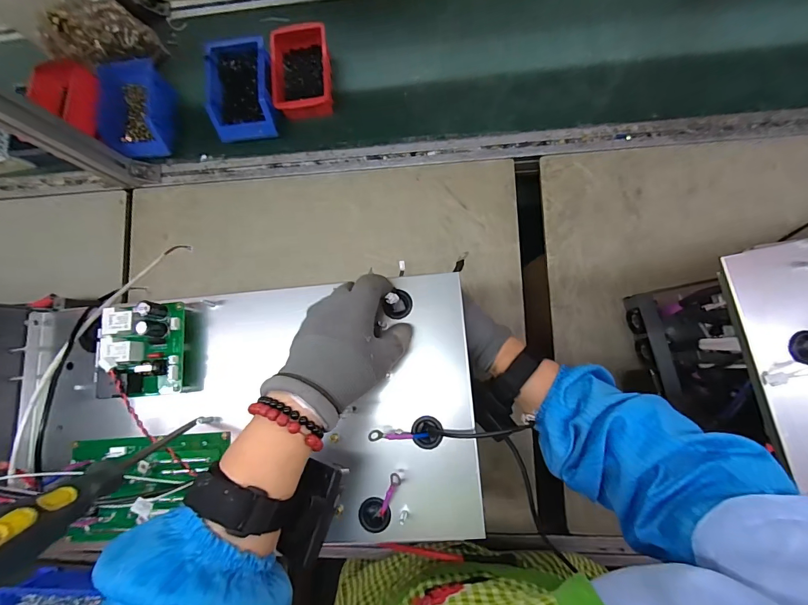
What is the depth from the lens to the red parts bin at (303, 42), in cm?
67.9
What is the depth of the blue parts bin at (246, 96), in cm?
68.1
